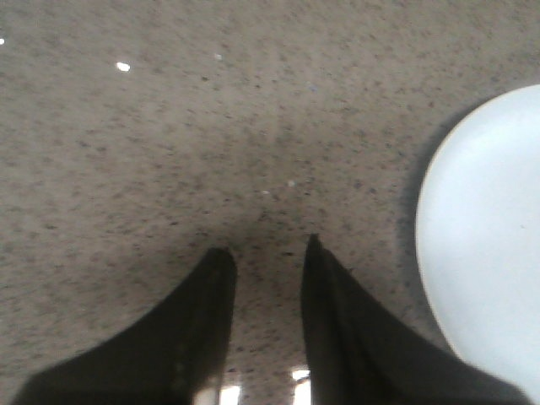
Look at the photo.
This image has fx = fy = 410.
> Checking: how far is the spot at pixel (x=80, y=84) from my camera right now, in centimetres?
24.6 centimetres
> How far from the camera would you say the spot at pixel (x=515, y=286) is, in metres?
0.217 metres
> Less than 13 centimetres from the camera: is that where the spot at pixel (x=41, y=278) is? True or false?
false
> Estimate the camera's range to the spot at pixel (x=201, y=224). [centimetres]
22.5 centimetres
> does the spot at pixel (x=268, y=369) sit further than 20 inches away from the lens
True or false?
false
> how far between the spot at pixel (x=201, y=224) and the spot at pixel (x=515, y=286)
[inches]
6.6 inches
